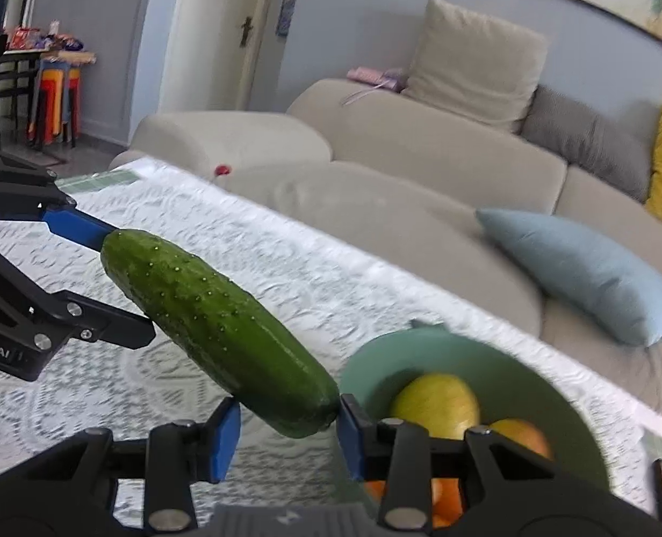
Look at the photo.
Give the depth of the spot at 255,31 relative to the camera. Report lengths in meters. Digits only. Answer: 2.679
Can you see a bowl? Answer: yes
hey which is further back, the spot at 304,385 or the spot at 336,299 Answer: spot at 336,299
